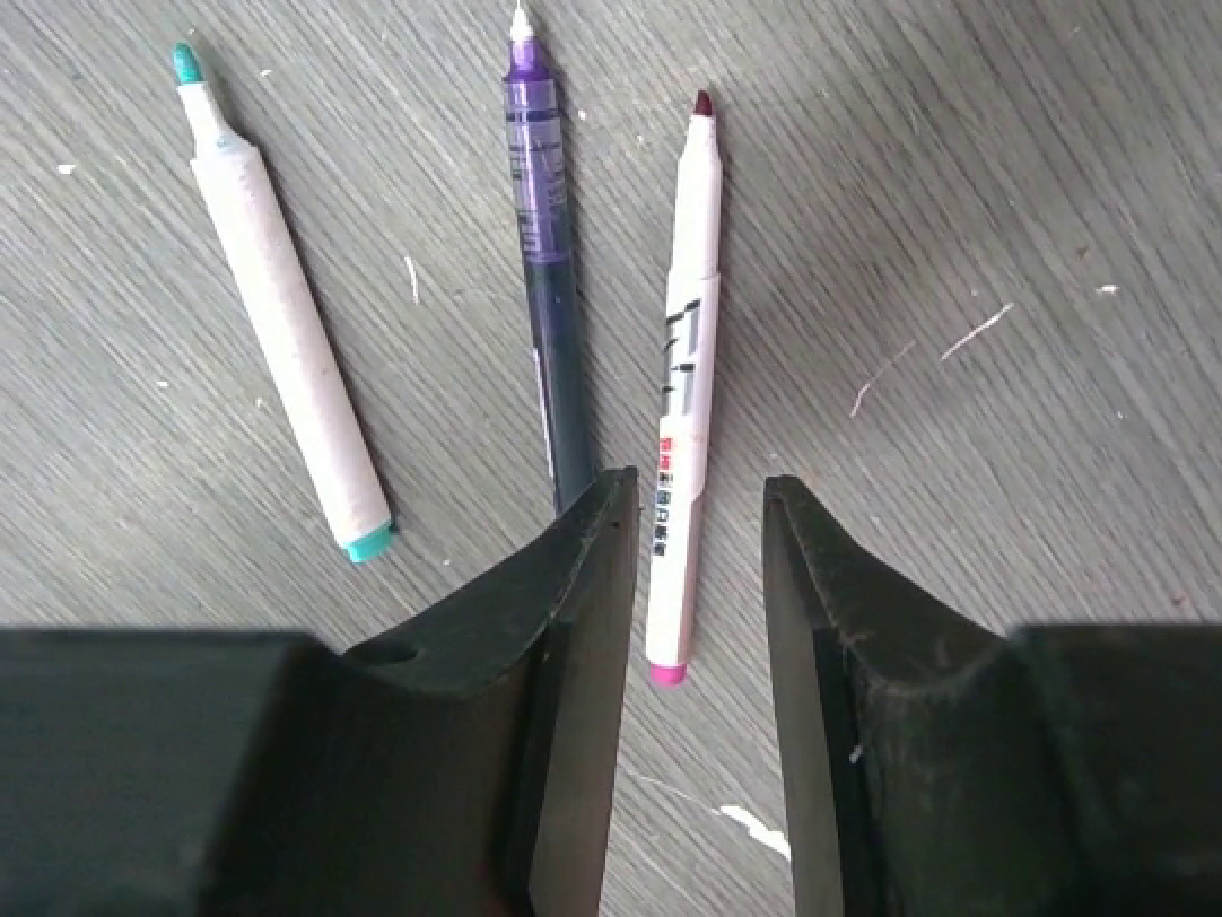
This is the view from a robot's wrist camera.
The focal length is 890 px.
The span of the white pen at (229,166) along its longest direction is 11.2 cm.
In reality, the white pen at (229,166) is 1.3 cm wide.
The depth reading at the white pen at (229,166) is 17.0 cm.
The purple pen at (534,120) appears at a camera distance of 15.9 cm.
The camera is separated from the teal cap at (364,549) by 20.1 cm.
